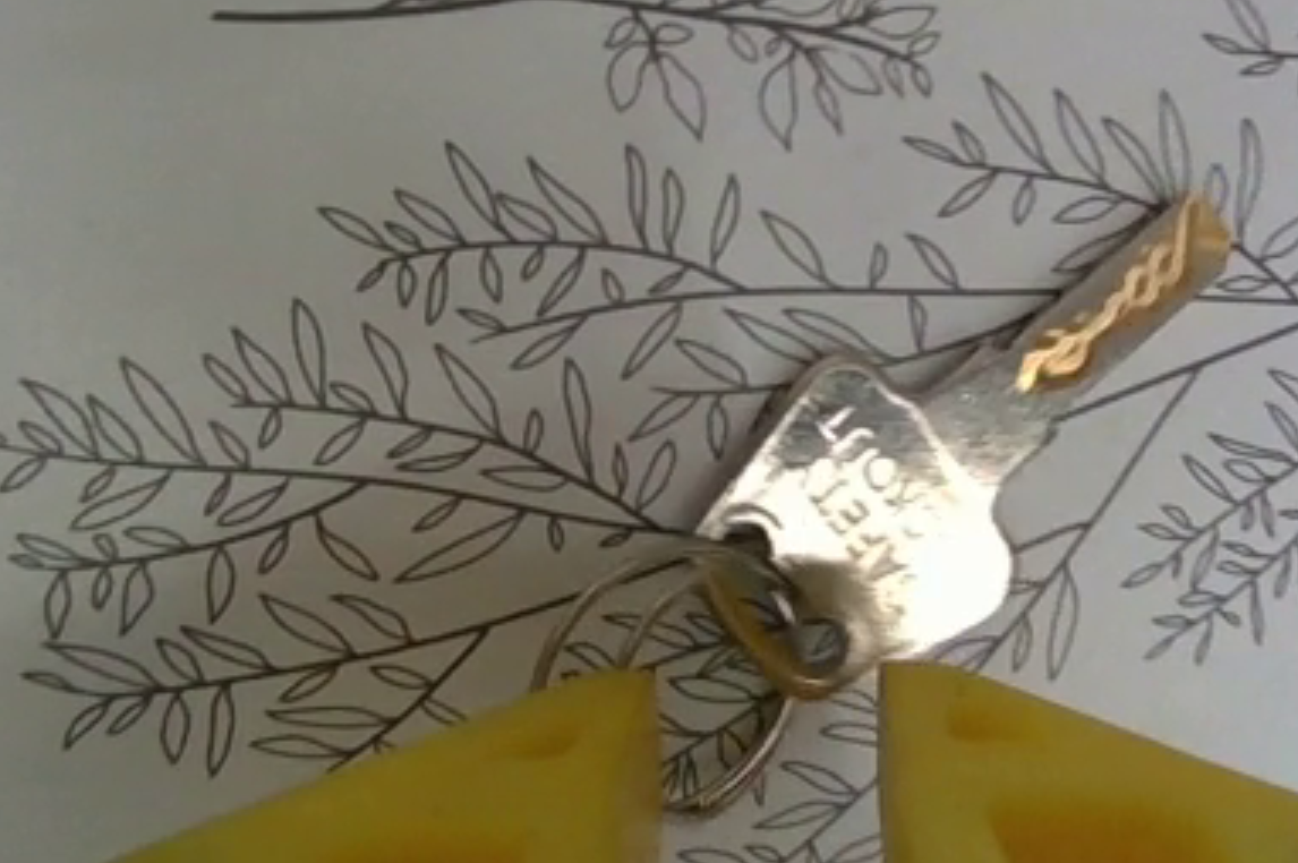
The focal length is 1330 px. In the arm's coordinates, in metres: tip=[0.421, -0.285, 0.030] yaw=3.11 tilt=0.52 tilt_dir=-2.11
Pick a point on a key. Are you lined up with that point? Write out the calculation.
Key: pixel (878, 494)
Where the gripper would land: (724, 684)
Offset right in the image ≈ 0.014 m
Offset up in the image ≈ 0.014 m
Image right, in the arm's axes = (cos(yaw), sin(yaw)) = (cos(3.11), sin(3.11)) = (-1.000, 0.032)
Image up, in the arm's axes = (-sin(yaw), cos(yaw)) = (-0.032, -1.000)
Move = offset right * image right + offset up * image up = 0.014 * (-1.000, 0.032) + 0.014 * (-0.032, -1.000) = (-0.014, -0.014) m
New position = tip + move = (0.421, -0.285) + (-0.014, -0.014) = (0.407, -0.299) m
Length of the move = sqrt((-0.014)^2 + (-0.014)^2) = 0.01980 m
Lined up (within 0.02 m)? 0.01980 < 0.02, so yes
